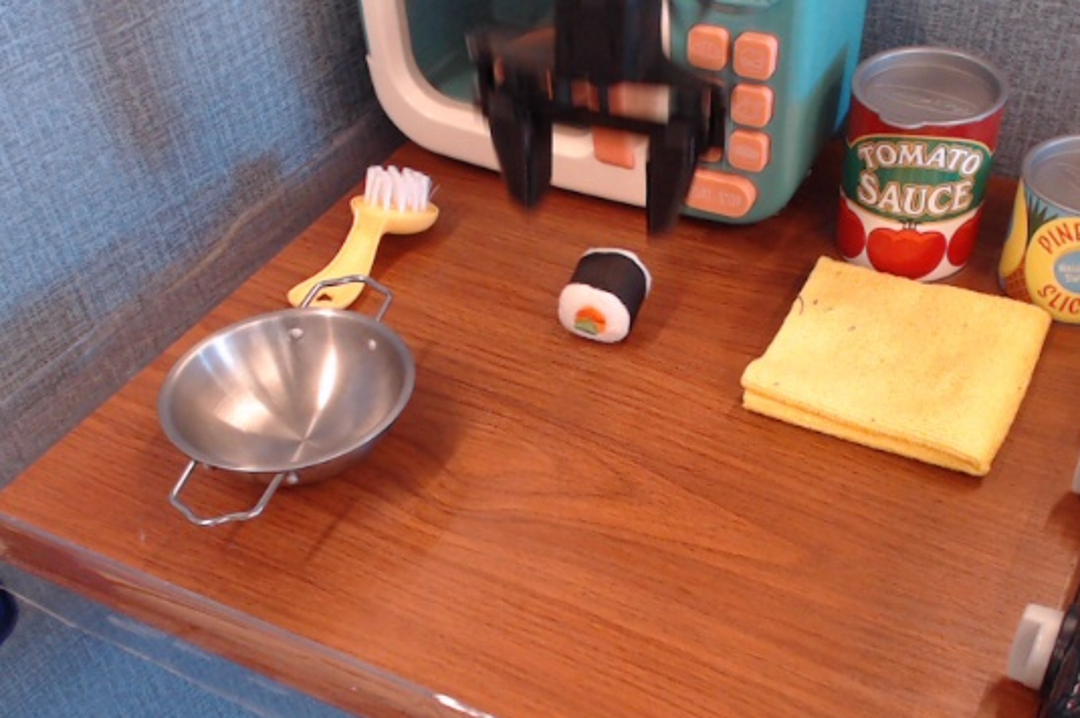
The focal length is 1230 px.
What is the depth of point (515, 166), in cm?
48.7
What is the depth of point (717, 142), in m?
0.463
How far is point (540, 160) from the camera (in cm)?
50.1
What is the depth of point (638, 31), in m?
0.449
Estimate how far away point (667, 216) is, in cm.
48.3
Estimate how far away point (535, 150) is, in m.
0.493
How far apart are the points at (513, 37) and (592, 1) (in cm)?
4.9
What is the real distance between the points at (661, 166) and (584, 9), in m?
0.064
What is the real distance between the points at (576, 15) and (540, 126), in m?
0.064
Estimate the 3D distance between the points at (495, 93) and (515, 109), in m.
0.010
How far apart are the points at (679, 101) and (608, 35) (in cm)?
3.8
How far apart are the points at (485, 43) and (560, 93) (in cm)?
3.3
